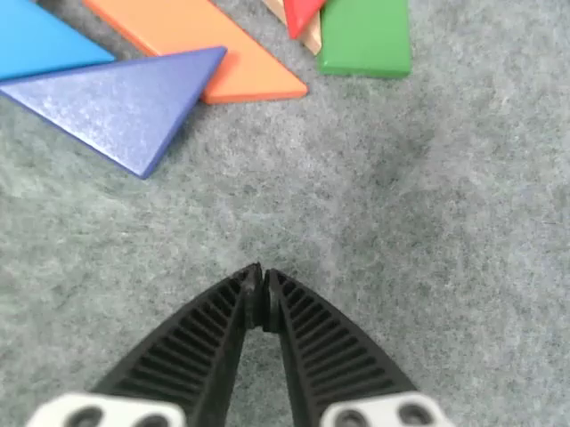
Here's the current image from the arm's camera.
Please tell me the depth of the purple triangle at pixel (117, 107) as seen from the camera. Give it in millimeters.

117 mm, roughly.

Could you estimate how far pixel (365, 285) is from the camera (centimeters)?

14.5 cm from the camera.

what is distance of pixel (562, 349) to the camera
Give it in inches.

Roughly 6.5 in.

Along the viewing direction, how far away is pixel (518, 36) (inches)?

Roughly 6.6 in from the viewpoint.

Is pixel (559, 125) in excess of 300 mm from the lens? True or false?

false

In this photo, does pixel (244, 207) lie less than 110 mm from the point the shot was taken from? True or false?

false

